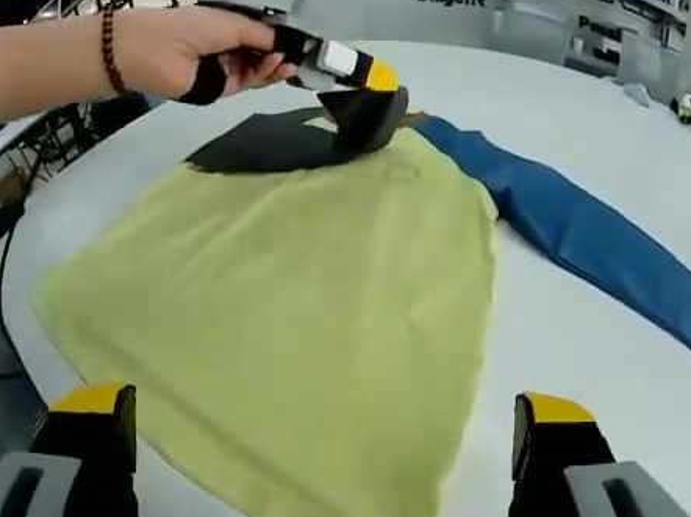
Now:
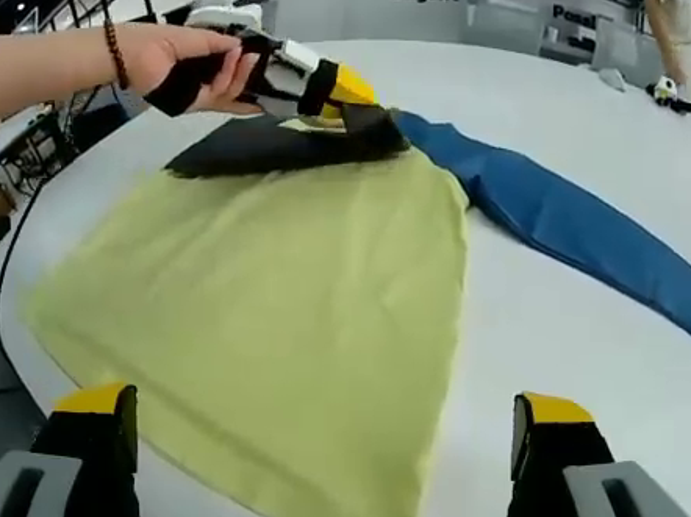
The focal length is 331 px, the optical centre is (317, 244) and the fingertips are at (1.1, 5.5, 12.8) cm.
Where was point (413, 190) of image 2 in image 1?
[442, 198]
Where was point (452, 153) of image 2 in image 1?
[481, 163]
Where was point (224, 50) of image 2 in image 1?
[254, 42]
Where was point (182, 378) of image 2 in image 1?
[191, 381]
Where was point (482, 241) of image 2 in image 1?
[510, 256]
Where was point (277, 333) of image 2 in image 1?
[296, 341]
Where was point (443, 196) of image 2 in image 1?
[472, 206]
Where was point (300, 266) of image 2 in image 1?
[324, 272]
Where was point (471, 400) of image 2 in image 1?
[495, 421]
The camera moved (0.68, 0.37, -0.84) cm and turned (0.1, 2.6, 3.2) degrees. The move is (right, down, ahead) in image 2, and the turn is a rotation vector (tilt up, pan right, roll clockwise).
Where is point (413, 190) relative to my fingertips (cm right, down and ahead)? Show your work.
Same point in image 1: (442, 198)
Lens distortion: small
With the camera's turn undone = (442, 198) rotated by (-0.1, -2.6, -3.2) degrees = (422, 193)
Shift in x = 422 - 413 = 9 px, too small to triangulate
Estimated depth ≈ 27.2 cm
Right of the camera ≈ 8.2 cm
Down from the camera ≈ -4.7 cm
Offset = (right, down, depth) - fingertips = (8.2, -4.7, 27.2) - (1.1, 5.5, 12.8) = (7.1, -10.2, 14.4) cm
Would the fingertips close on that exact spot? no
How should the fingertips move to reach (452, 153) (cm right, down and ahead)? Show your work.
Same point in image 1: (481, 163)
Lens distortion: too large to triangulate
Estimated depth ≈ 29.8 cm
Right of the camera ≈ 13.3 cm
Down from the camera ≈ -9.0 cm
Offset = (right, down, depth) - fingertips = (13.3, -9.0, 29.8) - (1.1, 5.5, 12.8) = (12.2, -14.5, 17.0) cm
Would the fingertips close on that exact spot? no
